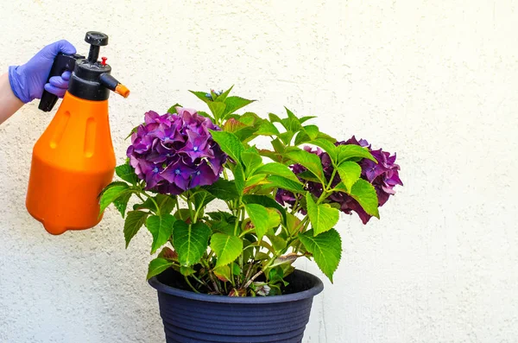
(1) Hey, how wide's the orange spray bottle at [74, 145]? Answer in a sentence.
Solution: Edge to edge, the orange spray bottle at [74, 145] spans 0.11 m.
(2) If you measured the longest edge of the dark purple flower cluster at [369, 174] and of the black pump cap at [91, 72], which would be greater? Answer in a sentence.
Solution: Measured along its longest side, the larger of the dark purple flower cluster at [369, 174] and the black pump cap at [91, 72] is the dark purple flower cluster.
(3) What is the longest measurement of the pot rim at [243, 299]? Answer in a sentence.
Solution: Taking its longest dimension, the pot rim at [243, 299] measures about 0.24 m.
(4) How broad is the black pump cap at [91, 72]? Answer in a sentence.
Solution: The black pump cap at [91, 72] is approximately 0.06 m in width.
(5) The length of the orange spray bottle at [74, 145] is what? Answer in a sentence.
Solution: At its longest, the orange spray bottle at [74, 145] measures roughly 0.30 m.
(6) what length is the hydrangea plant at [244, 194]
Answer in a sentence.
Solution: Measured end to end, the hydrangea plant at [244, 194] is approximately 0.41 m.
